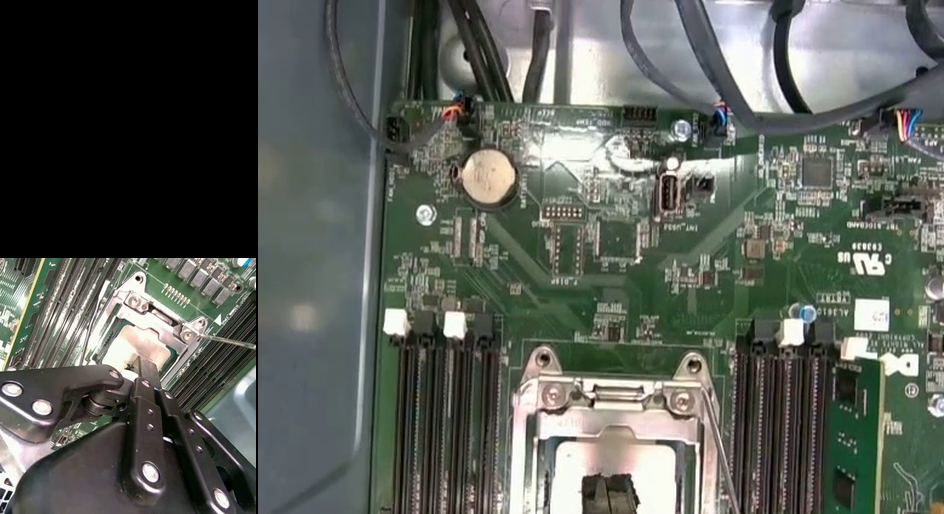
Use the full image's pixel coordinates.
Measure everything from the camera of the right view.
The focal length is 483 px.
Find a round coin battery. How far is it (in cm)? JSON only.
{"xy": [489, 178], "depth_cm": 17.5}
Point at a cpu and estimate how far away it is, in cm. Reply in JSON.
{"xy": [658, 487], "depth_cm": 17.0}
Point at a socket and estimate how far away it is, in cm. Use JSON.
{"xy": [609, 401], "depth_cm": 17.2}
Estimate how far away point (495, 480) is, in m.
0.18
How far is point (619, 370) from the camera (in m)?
0.18
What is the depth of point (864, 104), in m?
0.17
